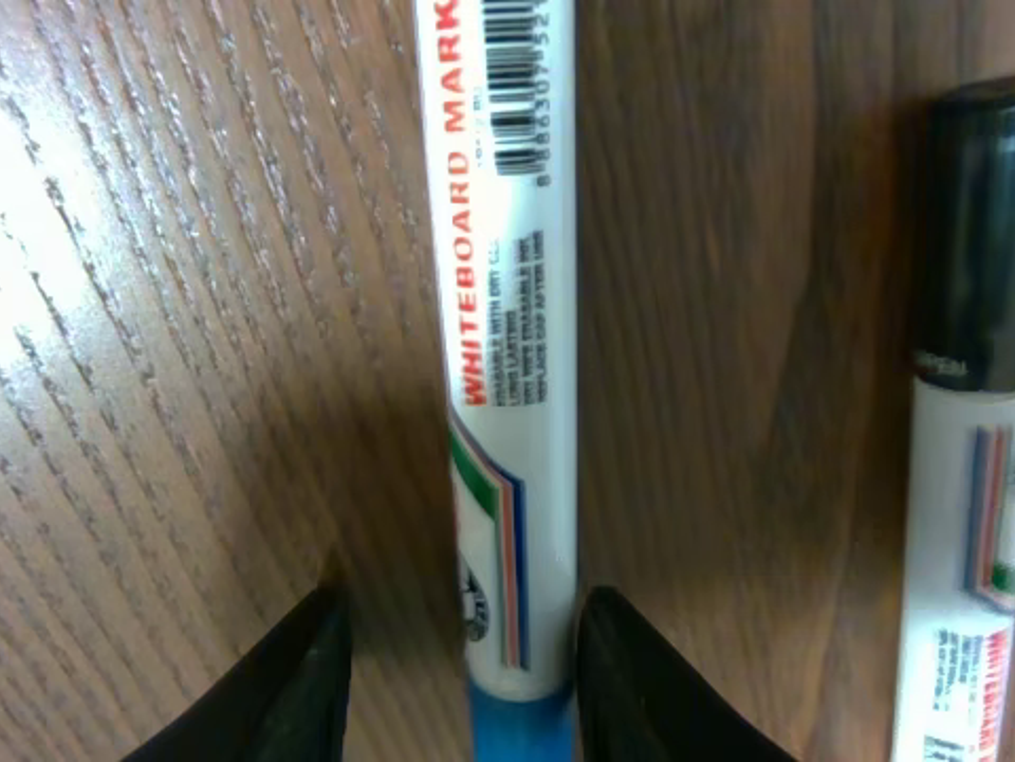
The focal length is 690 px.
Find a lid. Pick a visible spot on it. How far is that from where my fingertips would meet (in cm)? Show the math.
Where the fingertips would meet: at (450, 625), depth ~ 9.5 cm
Lid: at (999, 138), depth ~ 8.0 cm
Forward = object depth - fingertip depth = 8.0 - 9.5 = -1.5 cm
Right of the fingertips ~ 6.5 cm
Down from the fingertips ~ -6.3 cm
Straight-line distance = sqrt(forward**2 + right**2 + down**2) = sqrt((-1.5)**2 + 6.5**2 + (-6.3)**2) = 9.2 cm
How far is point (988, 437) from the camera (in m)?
0.095
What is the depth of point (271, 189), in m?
0.076
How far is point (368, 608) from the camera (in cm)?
9.8
